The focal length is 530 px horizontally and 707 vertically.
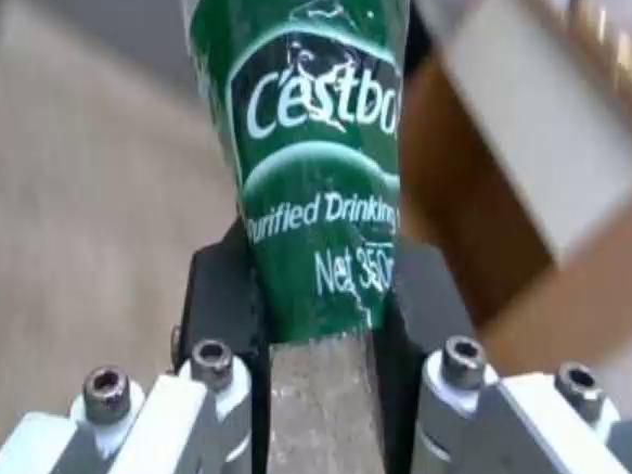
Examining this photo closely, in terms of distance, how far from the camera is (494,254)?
113.3cm

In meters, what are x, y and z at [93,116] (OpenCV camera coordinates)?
(-0.308, -0.125, 0.700)

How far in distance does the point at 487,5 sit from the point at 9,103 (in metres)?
0.749

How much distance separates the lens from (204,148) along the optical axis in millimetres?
845

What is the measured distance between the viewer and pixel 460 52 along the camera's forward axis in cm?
94.5

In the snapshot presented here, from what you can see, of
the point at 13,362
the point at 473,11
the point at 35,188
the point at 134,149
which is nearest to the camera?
the point at 13,362

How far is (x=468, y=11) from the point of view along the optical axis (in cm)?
94.9

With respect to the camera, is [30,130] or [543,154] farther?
[543,154]

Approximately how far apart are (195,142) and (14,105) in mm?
285

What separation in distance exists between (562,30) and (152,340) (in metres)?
0.671

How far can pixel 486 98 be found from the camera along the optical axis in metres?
0.889

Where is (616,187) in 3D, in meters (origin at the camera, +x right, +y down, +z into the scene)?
(0.385, -0.048, 0.727)

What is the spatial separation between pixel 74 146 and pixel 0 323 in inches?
9.27

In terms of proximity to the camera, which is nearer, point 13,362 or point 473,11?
point 13,362

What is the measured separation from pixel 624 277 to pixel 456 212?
0.426 m

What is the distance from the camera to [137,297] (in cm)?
59.1

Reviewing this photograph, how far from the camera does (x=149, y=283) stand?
2.015ft

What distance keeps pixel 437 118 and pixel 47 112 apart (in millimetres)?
710

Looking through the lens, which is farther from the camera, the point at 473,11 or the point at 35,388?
the point at 473,11

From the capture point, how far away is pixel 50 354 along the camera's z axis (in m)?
0.481

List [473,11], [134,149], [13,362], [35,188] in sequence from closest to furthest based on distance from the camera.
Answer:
[13,362] → [35,188] → [134,149] → [473,11]

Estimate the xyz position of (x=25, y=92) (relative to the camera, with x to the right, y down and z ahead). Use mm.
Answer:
(-370, -138, 634)

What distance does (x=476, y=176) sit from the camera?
118.1 cm
